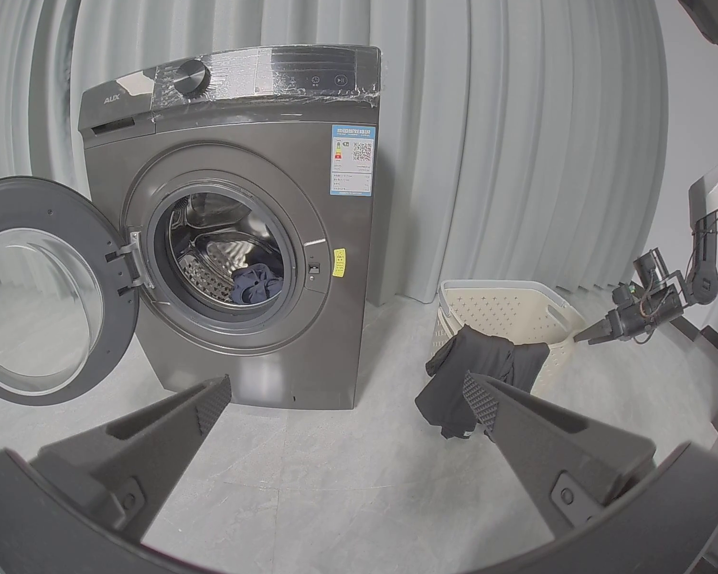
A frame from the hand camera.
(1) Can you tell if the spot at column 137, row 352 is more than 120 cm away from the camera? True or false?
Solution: false
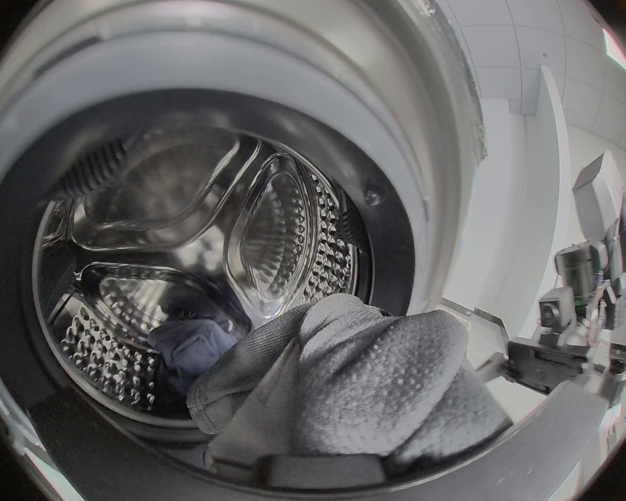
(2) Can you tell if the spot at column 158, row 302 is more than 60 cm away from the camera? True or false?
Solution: false
